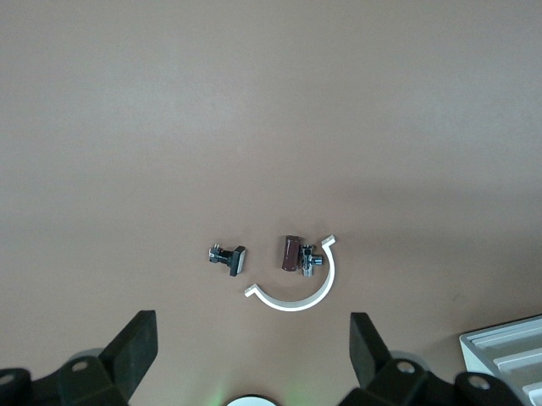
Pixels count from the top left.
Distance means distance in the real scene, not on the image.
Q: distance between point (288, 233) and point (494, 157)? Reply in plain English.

Taking depth into account, point (288, 233) and point (494, 157) are 39 cm apart.

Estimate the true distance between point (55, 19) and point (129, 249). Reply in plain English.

The estimated distance from point (129, 249) to point (55, 19) is 42 cm.

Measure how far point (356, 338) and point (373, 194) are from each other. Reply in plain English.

Measured in 3D, the distance from point (356, 338) to point (373, 194) is 49 cm.

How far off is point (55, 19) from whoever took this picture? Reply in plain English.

In camera coordinates, point (55, 19) has a depth of 56 cm.

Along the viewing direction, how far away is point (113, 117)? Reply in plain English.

The picture puts point (113, 117) at a depth of 58 cm.

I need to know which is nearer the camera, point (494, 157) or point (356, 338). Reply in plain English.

Of point (494, 157) and point (356, 338), the lower depth value goes to point (356, 338).

